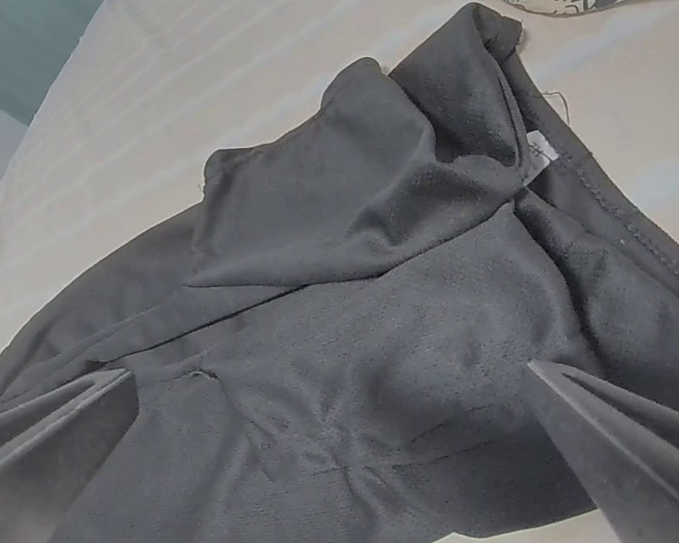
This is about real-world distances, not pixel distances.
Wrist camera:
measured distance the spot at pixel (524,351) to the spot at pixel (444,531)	0.063 metres
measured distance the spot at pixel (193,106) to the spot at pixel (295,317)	0.261 metres
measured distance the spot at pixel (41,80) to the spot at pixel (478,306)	2.568 metres
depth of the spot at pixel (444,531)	0.129 metres
